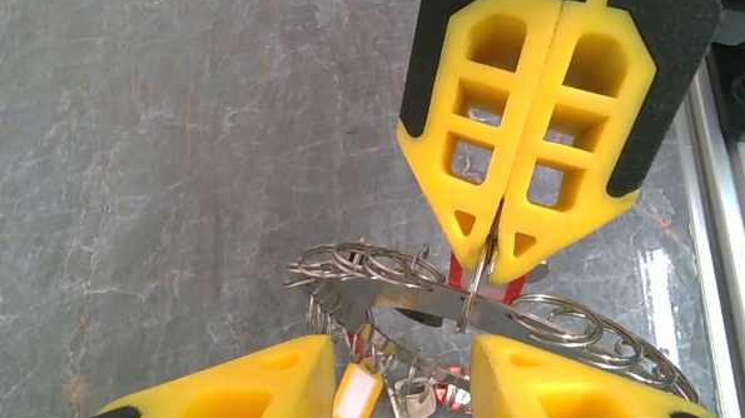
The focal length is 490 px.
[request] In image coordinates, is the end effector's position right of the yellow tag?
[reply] Yes.
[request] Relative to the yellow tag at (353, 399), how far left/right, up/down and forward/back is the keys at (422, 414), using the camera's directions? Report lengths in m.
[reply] right by 0.04, down by 0.01, forward by 0.01
